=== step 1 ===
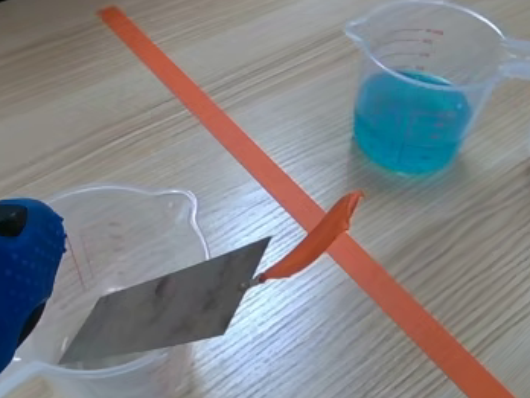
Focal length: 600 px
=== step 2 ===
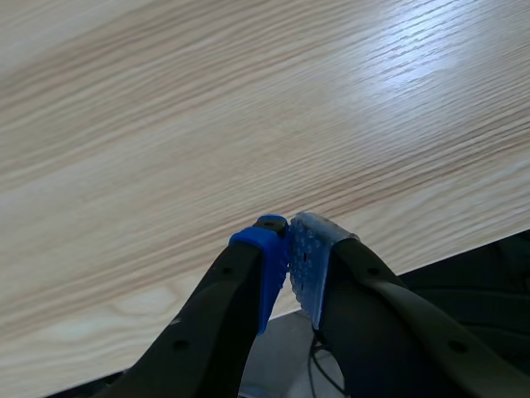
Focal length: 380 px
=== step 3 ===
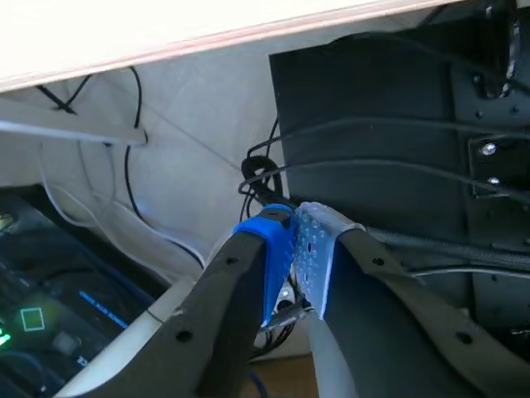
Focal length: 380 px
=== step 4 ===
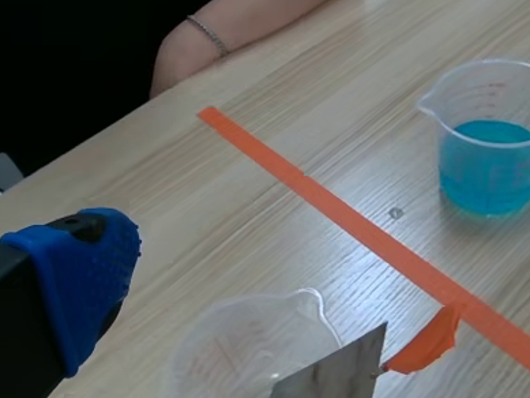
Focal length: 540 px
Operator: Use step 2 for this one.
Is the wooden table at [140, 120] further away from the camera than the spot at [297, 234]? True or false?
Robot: true
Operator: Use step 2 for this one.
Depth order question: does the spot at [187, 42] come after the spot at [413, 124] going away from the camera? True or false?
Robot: true
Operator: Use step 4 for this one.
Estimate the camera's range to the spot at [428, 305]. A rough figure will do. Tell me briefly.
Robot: About 14 inches from the camera.
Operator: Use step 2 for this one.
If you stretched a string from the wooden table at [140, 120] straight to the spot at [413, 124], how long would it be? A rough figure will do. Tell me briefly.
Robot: It's about 6 inches.
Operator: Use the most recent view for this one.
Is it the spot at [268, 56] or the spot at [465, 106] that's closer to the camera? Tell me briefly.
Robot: The spot at [465, 106], by the look of it.
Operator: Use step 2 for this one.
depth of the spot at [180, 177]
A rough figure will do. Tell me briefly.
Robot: That's 8 inches.
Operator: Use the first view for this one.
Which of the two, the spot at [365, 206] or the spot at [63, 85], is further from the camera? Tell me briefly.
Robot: The spot at [63, 85] is more distant.
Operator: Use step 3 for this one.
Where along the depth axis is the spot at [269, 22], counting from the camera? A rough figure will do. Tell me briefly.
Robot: Roughly 5 inches.
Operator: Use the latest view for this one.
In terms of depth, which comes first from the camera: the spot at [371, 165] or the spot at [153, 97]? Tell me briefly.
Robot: The spot at [371, 165] is in front.
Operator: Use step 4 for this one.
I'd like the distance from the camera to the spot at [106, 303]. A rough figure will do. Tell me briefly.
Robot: About 4 inches from the camera.
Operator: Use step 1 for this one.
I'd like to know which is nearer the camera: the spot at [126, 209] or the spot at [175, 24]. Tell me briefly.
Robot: I'd say the spot at [126, 209].
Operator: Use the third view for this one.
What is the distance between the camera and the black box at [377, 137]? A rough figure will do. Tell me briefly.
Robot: Depth: 14 inches.
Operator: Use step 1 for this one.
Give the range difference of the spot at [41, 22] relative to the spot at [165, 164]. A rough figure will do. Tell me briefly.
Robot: Close to 4 inches.
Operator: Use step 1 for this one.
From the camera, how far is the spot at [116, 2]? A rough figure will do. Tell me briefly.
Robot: That's 21 inches.
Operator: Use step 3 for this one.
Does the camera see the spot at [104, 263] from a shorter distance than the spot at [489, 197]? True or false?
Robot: false
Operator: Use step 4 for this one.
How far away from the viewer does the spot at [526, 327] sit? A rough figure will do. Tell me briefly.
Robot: Maybe 13 inches.
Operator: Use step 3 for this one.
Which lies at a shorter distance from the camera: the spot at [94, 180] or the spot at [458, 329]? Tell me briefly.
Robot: The spot at [458, 329].
